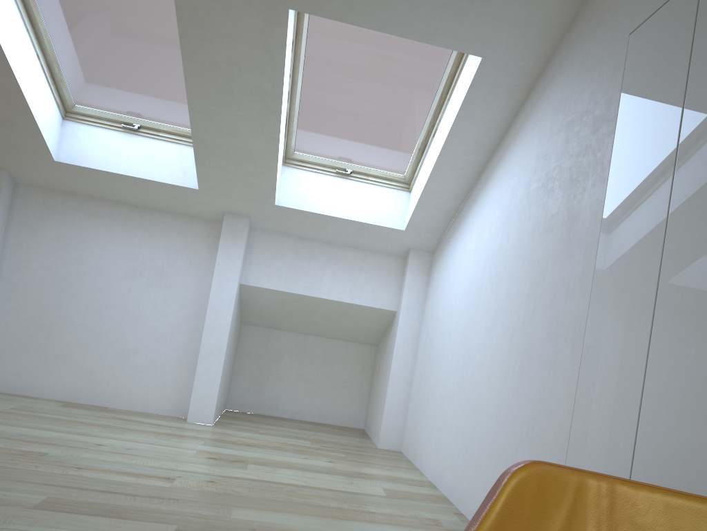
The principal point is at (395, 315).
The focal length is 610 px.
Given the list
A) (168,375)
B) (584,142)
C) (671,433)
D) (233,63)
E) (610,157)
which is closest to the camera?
(671,433)

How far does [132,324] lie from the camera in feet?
16.4

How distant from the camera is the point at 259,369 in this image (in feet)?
19.6

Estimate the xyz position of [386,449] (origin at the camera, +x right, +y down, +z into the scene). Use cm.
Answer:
(-8, 112, 515)

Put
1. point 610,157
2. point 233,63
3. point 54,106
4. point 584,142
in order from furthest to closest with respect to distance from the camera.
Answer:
point 54,106
point 233,63
point 584,142
point 610,157

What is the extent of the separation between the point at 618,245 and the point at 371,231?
118 inches

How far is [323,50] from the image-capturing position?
3880mm

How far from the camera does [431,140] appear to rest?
4.42 meters

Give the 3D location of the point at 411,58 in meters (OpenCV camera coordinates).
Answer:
(0.10, -1.63, 3.88)

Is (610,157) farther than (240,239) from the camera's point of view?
No

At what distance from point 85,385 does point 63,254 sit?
1.07 m

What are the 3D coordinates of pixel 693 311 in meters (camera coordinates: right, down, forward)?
(0.86, -0.01, 1.77)

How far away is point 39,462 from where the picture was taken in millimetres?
3038

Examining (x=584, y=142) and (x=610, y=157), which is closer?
(x=610, y=157)

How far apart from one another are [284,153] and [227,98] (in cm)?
93

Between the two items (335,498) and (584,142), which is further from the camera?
(335,498)

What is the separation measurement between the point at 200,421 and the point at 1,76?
273 centimetres

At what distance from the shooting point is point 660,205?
6.69 feet

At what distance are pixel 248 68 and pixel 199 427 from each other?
8.74 ft

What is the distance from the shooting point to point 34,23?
3.86m

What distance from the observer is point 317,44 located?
12.6 feet

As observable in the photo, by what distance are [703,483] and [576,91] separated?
1972 mm

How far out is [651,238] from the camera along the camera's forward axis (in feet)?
6.75
